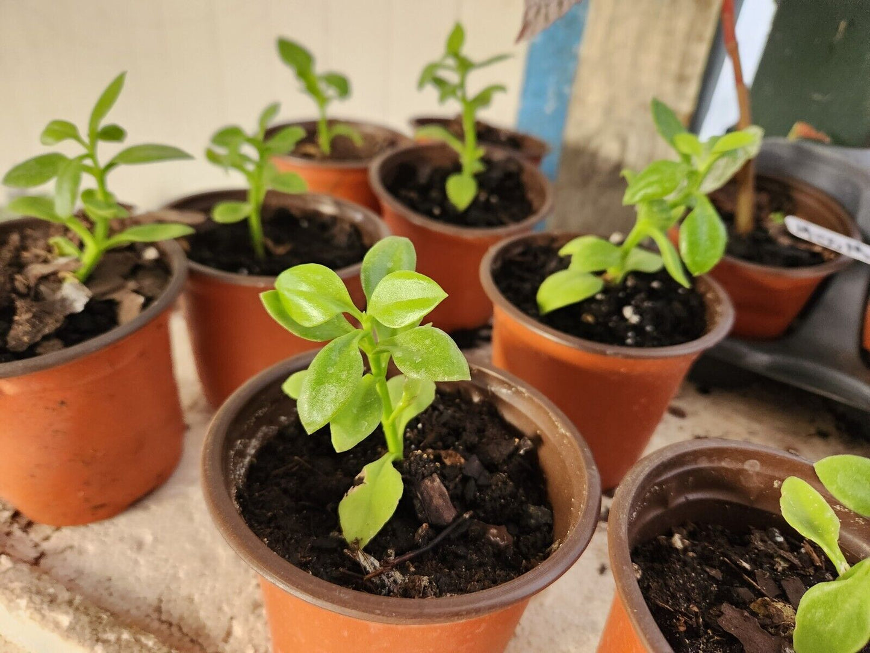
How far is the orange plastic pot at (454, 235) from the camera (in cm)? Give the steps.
Opposite edges: (448, 145), (448, 332)
True span: about 9.8 cm
Span in pixels = 332 - 145 = 187 px
Focal length: about 710 px
Distance = focal length * true span / span in pixels = 710 * 9.8 / 187 = 37.2 cm
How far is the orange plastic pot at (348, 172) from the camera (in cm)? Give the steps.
Opposite edges: (269, 131), (409, 141)
True span: about 8.4 cm
Span in pixels = sqrt((409 - 269)^2 + (141 - 131)^2) = 140 px
Distance = focal length * true span / span in pixels = 710 * 8.4 / 140 = 42.6 cm
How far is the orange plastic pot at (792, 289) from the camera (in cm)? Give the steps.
Opposite edges: (771, 176), (771, 338)
True span: about 7.6 cm
Span in pixels = 338 - 176 = 162 px
Distance = focal length * true span / span in pixels = 710 * 7.6 / 162 = 33.3 cm
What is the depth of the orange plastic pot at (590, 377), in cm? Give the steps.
Opposite edges: (481, 260), (674, 396)
True span: about 9.4 cm
Span in pixels = sqrt((674 - 481)^2 + (396 - 260)^2) = 236 px
Distance = focal length * true span / span in pixels = 710 * 9.4 / 236 = 28.3 cm
